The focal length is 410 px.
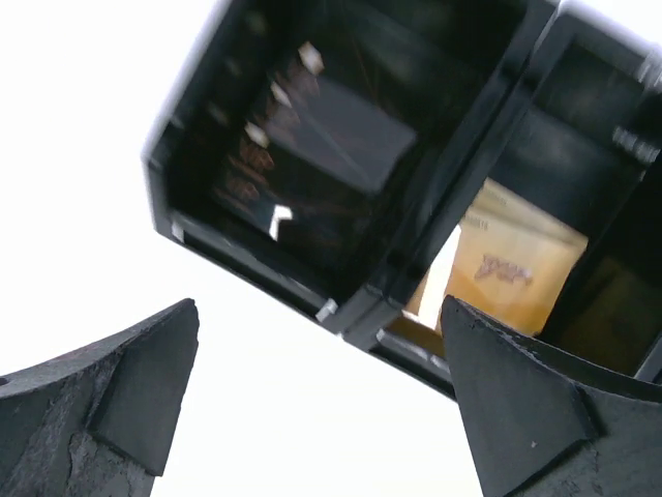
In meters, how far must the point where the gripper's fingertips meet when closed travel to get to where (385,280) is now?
0.045

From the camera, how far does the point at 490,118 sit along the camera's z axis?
0.563 ft

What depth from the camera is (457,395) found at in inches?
5.22

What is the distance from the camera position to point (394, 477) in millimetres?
265

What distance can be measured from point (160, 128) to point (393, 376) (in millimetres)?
193

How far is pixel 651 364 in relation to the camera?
7.59 inches

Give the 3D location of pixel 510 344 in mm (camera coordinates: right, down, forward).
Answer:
(44, 23, 100)

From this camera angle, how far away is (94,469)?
81mm

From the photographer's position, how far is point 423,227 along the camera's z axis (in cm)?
18.0

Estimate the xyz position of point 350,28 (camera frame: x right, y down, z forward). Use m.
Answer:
(0.011, -0.127, 0.230)

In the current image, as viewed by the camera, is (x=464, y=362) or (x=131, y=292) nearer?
(x=464, y=362)

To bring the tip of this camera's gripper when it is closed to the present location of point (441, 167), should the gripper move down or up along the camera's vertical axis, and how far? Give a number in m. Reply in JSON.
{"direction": "up", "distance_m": 0.057}

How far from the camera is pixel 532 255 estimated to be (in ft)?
0.789

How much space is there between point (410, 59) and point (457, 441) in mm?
238

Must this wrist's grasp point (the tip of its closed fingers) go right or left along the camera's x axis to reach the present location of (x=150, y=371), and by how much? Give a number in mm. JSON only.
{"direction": "left", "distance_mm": 44}

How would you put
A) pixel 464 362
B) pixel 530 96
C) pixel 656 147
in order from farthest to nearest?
pixel 656 147, pixel 530 96, pixel 464 362

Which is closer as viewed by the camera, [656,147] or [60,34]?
[656,147]

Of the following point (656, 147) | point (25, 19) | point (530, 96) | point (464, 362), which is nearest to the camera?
point (464, 362)

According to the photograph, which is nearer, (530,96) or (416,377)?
(530,96)

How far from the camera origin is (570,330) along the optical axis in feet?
0.788

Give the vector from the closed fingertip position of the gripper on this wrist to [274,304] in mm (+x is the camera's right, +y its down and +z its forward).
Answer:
(-32, 13, 106)

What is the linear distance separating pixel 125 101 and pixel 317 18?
0.412 ft

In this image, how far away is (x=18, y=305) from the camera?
0.260 m

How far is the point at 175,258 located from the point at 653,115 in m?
0.271

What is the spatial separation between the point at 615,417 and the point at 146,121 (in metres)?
0.264

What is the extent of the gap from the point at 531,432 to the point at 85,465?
91 mm

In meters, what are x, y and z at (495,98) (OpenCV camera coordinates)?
(0.070, -0.065, 0.170)
